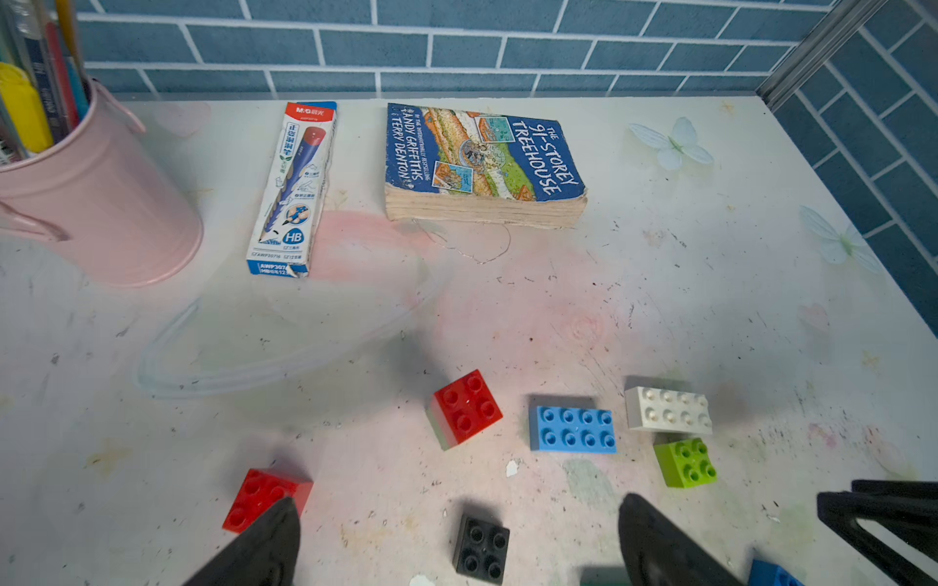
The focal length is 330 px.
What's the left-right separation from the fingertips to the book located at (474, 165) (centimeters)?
1.6 cm right to line up with the book located at (474, 165).
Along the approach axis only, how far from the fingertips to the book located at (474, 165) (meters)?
That'd be 0.295 m.
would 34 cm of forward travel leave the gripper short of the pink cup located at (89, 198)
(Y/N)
N
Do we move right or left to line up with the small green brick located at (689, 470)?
Confirmed: right.
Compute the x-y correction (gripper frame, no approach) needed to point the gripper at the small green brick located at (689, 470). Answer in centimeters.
Aligning the claw with the small green brick located at (689, 470) in the end effector's frame takes 18.0 cm right and 13.0 cm down.
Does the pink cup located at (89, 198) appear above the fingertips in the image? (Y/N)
Y.
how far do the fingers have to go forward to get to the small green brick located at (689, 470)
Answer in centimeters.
I'd say 11.5 cm.
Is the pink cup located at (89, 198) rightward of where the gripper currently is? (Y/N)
N
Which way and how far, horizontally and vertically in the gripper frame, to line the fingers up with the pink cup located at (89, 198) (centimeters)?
In the end effector's frame, pointing the fingers straight at the pink cup located at (89, 198) calls for a shift of 22.9 cm left and 5.6 cm up.
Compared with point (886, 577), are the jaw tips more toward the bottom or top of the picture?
The jaw tips are closer to the top edge than point (886, 577).
